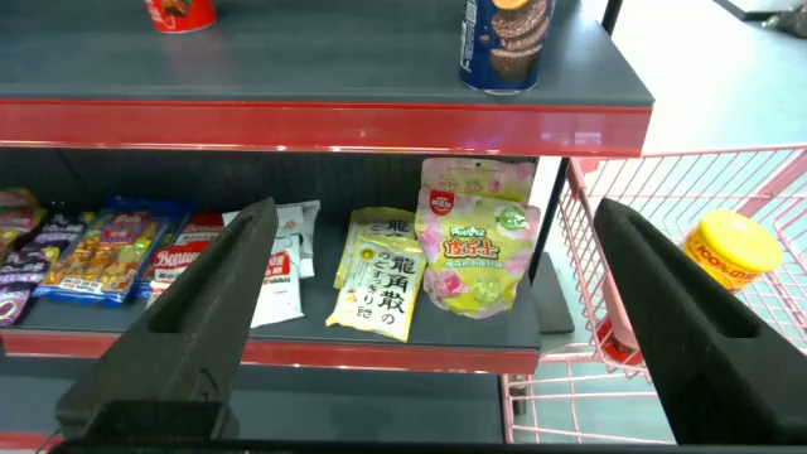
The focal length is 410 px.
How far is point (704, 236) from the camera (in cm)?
38.4
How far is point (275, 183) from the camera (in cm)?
80.2
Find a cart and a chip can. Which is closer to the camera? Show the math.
Cart: at (589, 397), depth ≈ 106.4 cm
Chip can: at (506, 24), depth ≈ 29.3 cm
Compare the depths: 29.3 < 106.4
Answer: chip can
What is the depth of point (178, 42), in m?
0.439
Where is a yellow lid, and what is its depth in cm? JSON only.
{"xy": [740, 240], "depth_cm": 37.1}
